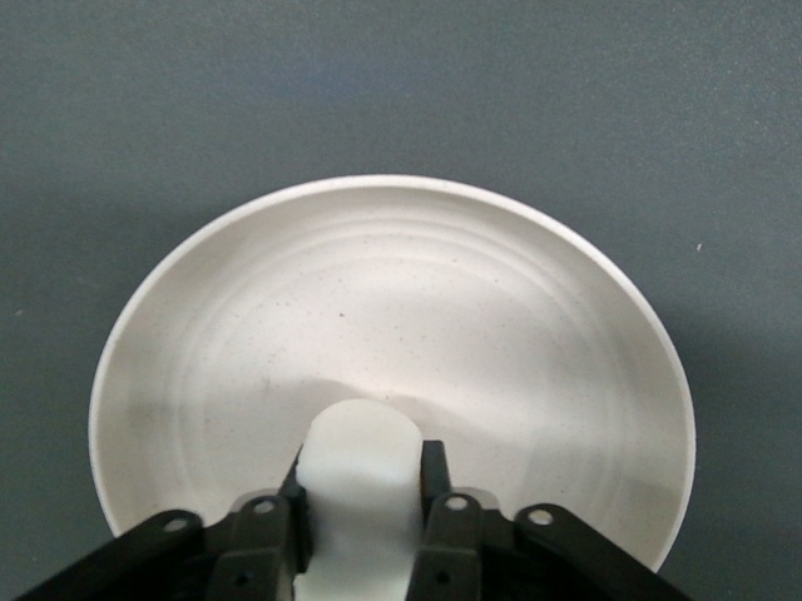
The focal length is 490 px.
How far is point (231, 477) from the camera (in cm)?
18.8
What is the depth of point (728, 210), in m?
0.156
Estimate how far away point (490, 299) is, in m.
0.163
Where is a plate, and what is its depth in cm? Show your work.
Pixel: (435, 299)
Edges: (107, 345), (686, 381)
Apparent size = √((686 - 107)² + (381 - 345)²) = 580 px
Actual size ≈ 18.6 cm
Distance from the camera = focal length × actual size / apparent size = 490 × 18.6 / 580 = 15.7 cm
